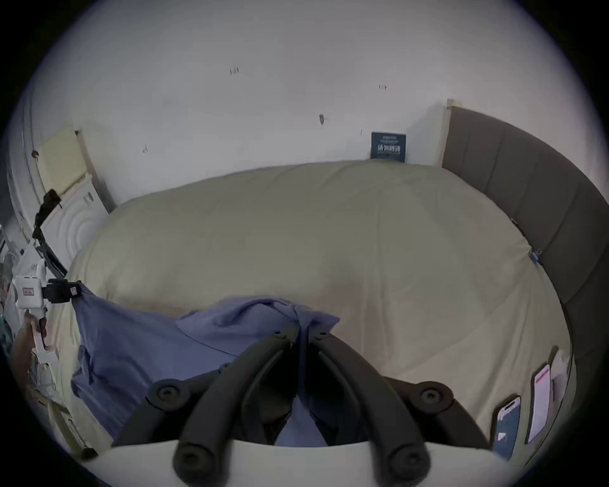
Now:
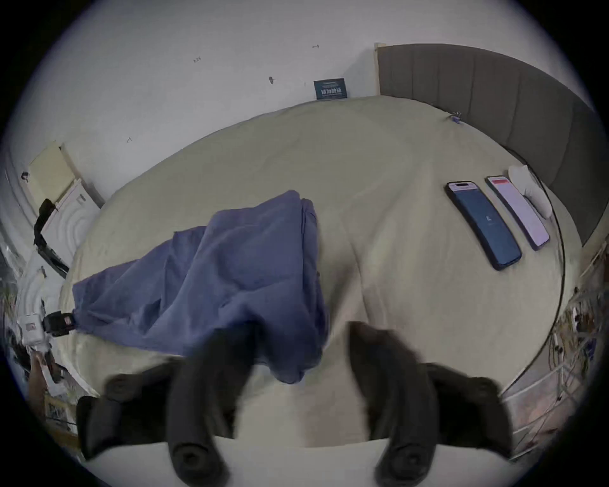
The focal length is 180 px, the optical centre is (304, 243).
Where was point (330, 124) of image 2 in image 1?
[407, 251]
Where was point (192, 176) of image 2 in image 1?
[200, 283]
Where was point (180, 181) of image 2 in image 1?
[184, 279]
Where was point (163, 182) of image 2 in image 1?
[166, 252]
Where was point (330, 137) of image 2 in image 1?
[410, 297]
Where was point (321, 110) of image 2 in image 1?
[386, 193]
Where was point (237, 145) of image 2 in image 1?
[268, 238]
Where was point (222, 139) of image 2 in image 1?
[249, 201]
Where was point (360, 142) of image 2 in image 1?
[446, 326]
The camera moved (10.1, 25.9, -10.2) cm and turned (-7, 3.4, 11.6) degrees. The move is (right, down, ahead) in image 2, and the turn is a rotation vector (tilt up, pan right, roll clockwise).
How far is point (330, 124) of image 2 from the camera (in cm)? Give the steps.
Match in image 1: (407, 251)
Lens distortion: too large to triangulate
Depth by eye ~ 41.2 cm
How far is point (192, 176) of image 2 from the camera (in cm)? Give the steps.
Match in image 1: (200, 283)
Lens distortion: too large to triangulate
Depth by eye ~ 40.2 cm
